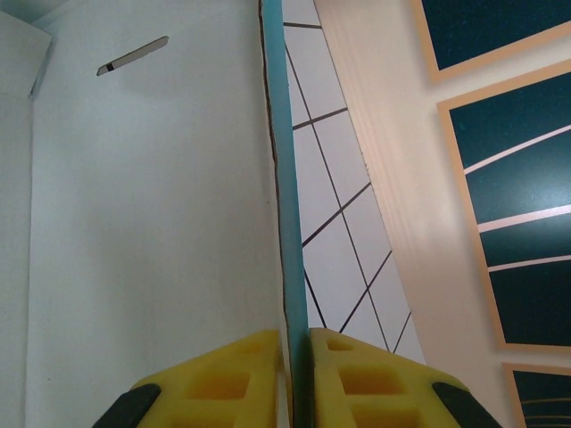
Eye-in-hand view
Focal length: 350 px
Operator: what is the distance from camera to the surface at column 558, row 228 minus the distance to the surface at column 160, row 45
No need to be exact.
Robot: The depth of the surface at column 558, row 228 minus the depth of the surface at column 160, row 45 comes out to 0.25 metres.
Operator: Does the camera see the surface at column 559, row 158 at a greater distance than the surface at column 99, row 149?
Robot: yep
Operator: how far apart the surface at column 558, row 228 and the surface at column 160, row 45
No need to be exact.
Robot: The distance of the surface at column 558, row 228 from the surface at column 160, row 45 is about 0.42 metres.
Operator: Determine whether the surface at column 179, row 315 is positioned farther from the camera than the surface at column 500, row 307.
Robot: nope
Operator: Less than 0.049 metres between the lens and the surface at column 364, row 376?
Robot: nope
